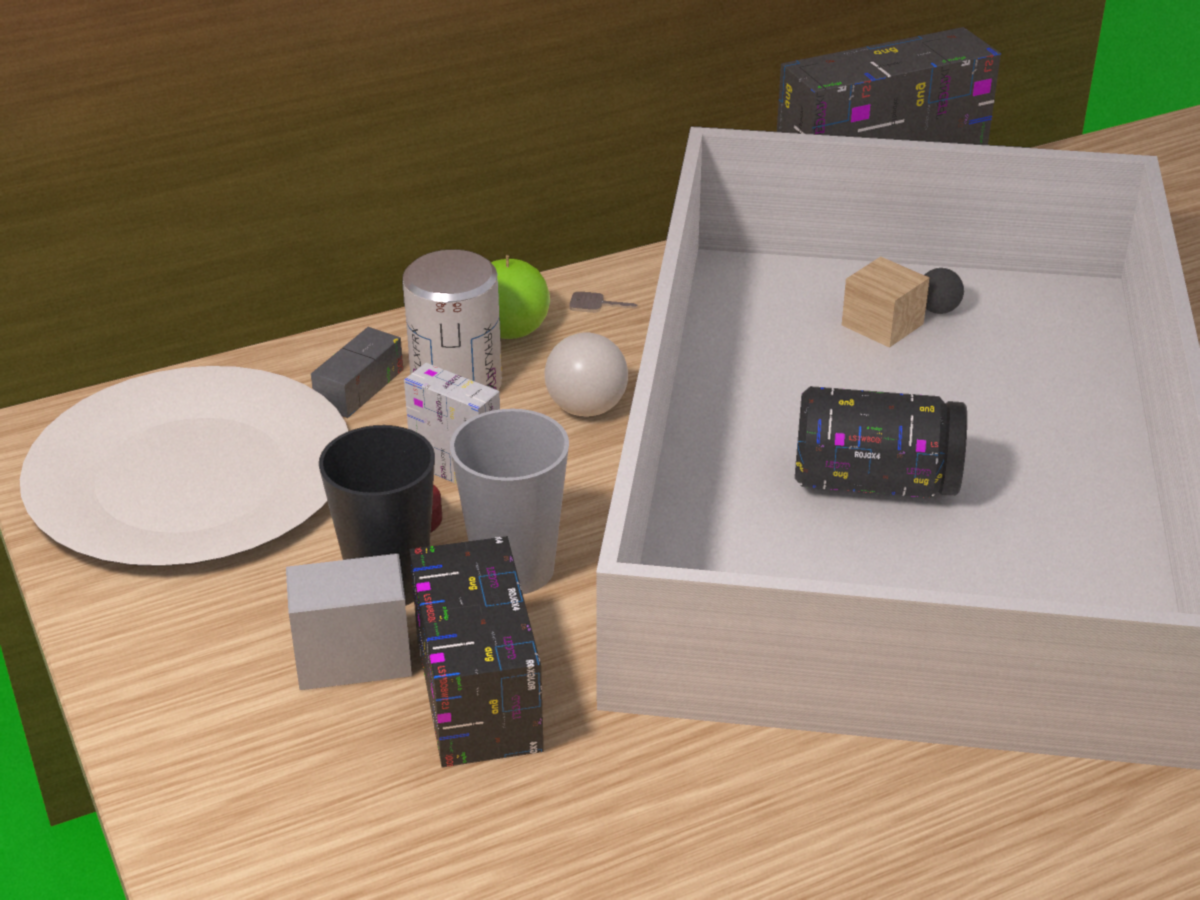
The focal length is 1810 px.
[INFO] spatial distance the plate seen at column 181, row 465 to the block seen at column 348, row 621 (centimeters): 29
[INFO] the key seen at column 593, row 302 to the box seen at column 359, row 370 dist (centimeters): 24
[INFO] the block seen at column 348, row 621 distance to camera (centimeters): 118
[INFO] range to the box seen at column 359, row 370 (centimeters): 145
